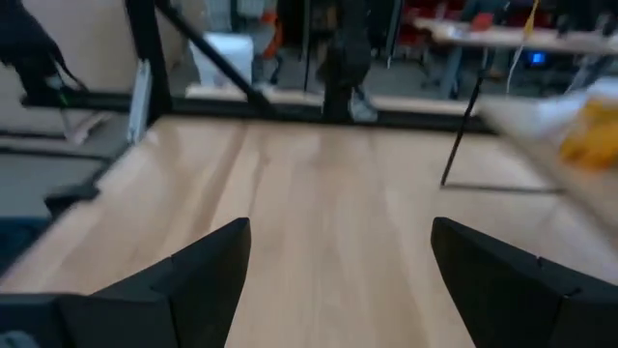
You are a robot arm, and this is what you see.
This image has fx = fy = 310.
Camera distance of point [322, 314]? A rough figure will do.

roughly 30 cm

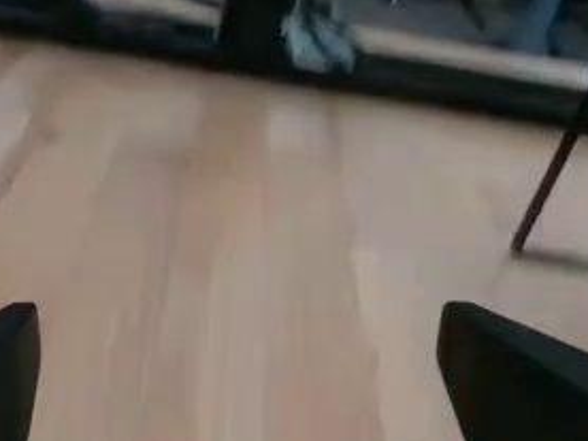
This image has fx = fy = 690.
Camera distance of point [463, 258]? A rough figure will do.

roughly 40 cm

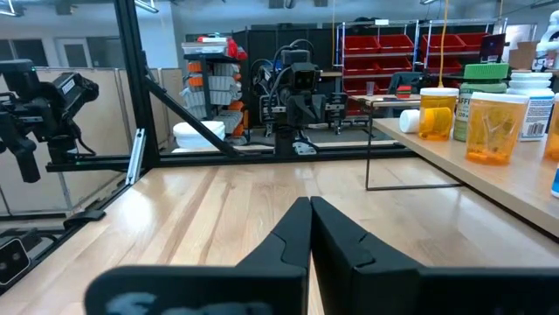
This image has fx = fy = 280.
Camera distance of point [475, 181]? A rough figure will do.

roughly 26 cm

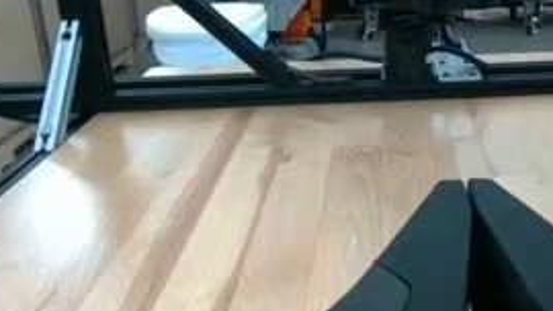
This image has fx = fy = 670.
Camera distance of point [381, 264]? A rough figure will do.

roughly 8 cm

